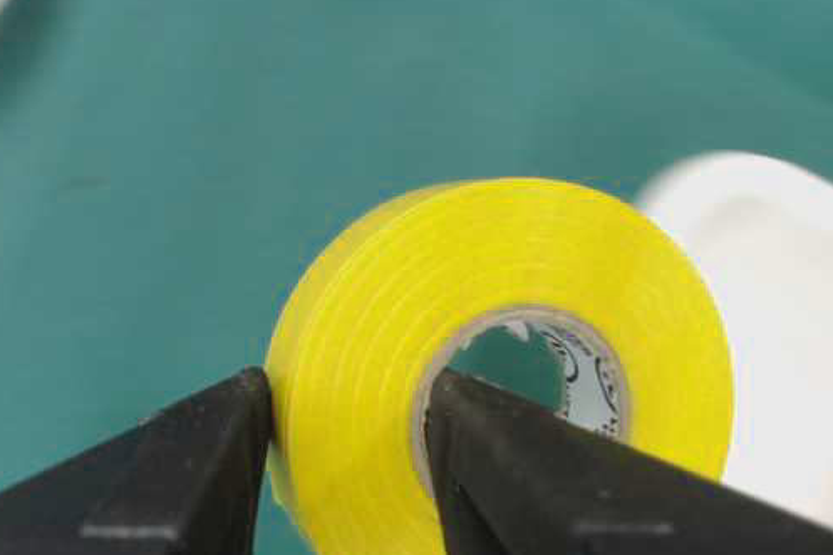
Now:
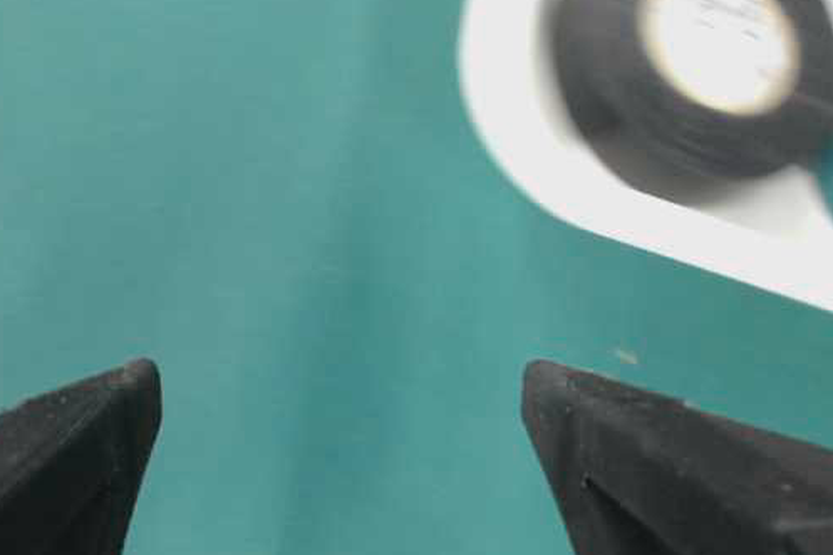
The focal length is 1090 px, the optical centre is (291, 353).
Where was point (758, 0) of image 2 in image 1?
out of view
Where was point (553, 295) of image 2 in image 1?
out of view
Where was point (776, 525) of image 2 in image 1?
on the gripper
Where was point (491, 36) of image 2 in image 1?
out of view
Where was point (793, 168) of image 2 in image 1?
out of view
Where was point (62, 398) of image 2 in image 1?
on the gripper
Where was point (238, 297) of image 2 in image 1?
out of view
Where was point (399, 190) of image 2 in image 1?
out of view
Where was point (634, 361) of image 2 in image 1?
out of view
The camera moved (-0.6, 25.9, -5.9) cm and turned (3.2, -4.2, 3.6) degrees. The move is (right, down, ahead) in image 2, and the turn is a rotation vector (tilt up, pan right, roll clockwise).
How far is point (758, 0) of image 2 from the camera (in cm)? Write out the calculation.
Same point in image 1: out of view, so can't triangulate
Depth ≈ 26.1 cm
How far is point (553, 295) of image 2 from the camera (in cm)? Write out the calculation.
Same point in image 1: out of view, so can't triangulate
Depth ≈ 25.5 cm
